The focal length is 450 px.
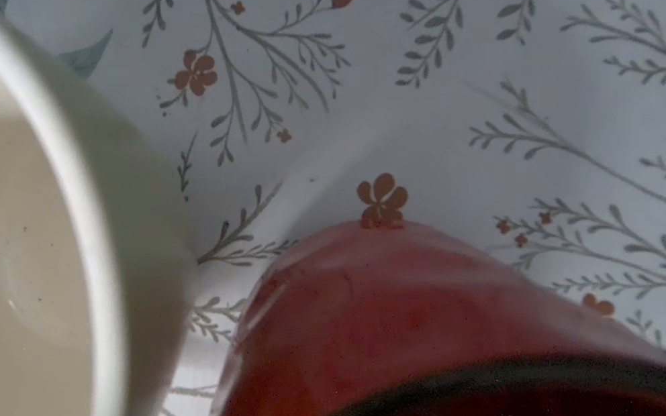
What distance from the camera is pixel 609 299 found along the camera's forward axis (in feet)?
0.522

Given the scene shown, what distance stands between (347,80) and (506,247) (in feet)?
0.231

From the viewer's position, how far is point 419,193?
0.490 ft

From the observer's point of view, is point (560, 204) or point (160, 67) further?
point (560, 204)

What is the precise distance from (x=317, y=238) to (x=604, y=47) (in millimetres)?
107

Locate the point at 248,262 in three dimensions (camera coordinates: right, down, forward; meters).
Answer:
(-0.028, 0.016, 0.141)

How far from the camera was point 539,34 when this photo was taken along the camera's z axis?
0.509 ft

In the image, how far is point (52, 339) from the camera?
5.09 inches

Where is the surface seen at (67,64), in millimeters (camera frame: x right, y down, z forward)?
(-85, -43, 131)

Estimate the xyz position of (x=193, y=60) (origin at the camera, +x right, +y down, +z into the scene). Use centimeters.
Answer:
(-4.6, -4.4, 13.8)

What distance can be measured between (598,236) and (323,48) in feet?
0.338

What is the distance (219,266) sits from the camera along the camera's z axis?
0.140 metres

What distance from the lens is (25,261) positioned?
129mm

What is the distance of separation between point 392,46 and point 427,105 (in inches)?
0.82

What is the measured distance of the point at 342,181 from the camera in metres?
0.146

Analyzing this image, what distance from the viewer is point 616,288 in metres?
0.159

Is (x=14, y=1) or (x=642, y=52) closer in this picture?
(x=14, y=1)

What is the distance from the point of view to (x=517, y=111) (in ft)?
0.506

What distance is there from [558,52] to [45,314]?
0.589ft
